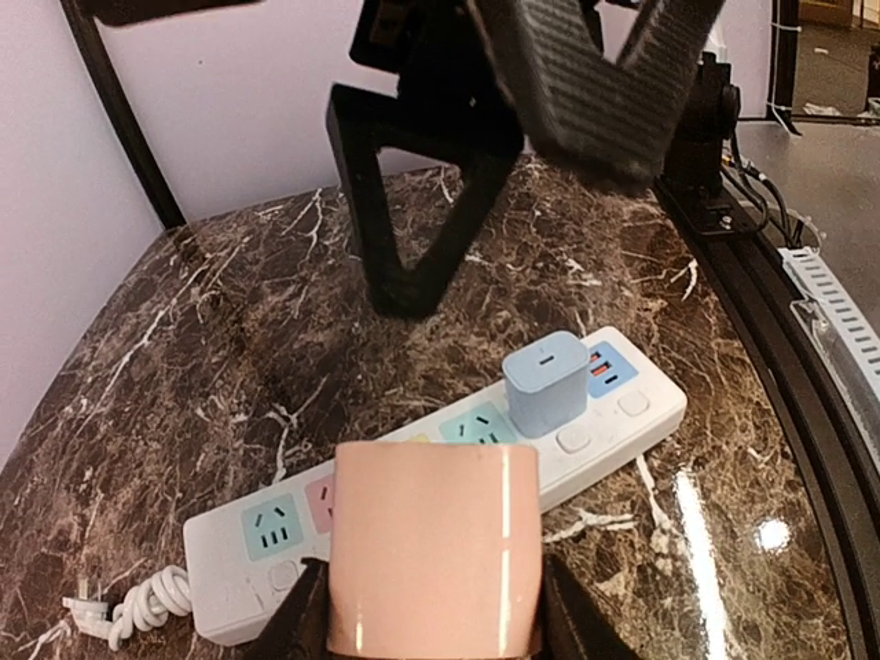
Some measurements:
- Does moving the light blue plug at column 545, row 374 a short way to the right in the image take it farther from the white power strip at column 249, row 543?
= yes
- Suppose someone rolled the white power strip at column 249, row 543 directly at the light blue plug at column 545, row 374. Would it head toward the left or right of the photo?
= right
